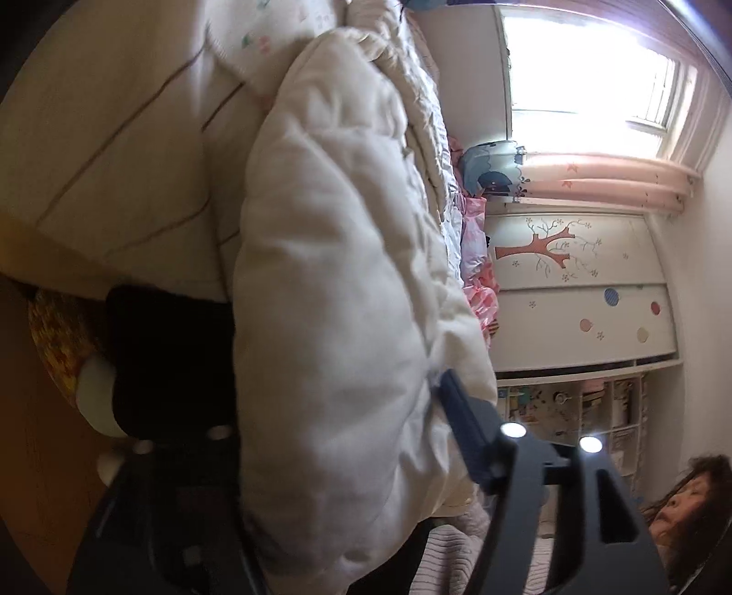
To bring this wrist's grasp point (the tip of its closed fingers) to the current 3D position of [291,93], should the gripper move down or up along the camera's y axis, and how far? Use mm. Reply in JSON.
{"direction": "up", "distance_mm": 108}

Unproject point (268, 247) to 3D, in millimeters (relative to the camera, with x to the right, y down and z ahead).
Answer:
(-25, -15, 68)

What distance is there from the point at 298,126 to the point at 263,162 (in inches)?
0.68

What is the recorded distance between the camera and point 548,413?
1668 millimetres

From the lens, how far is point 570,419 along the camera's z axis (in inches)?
61.41

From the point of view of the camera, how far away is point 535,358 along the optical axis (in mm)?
1546

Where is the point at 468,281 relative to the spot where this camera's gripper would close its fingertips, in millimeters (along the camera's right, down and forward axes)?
(483, -161, 1139)

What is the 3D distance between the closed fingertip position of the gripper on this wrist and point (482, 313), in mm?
1258

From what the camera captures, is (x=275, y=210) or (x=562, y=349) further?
(x=562, y=349)

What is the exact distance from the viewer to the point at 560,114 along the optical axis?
1.06 metres

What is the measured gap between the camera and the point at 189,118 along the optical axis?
0.06m

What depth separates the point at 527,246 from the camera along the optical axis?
1.76 metres

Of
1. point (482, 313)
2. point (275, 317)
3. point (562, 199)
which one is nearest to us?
point (275, 317)

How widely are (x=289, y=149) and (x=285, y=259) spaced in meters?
0.04

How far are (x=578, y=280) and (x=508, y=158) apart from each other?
0.96 m

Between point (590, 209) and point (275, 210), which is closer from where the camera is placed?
point (275, 210)

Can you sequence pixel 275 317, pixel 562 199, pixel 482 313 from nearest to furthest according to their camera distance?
pixel 275 317 < pixel 482 313 < pixel 562 199

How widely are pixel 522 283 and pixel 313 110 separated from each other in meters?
1.96

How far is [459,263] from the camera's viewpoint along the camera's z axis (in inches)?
47.49

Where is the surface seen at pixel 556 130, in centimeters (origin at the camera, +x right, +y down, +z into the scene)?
(114.3, -106.8, 115.4)

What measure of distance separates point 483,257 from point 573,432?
4.992 feet

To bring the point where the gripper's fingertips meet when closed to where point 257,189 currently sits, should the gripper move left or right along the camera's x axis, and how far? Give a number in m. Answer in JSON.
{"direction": "left", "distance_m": 0.030}

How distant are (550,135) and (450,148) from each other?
67.5cm

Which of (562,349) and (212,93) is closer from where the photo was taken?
(212,93)

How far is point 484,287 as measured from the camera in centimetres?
132.5

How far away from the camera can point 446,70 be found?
0.91 metres

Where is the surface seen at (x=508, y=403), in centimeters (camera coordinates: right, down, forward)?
(91.8, 62.0, 159.4)
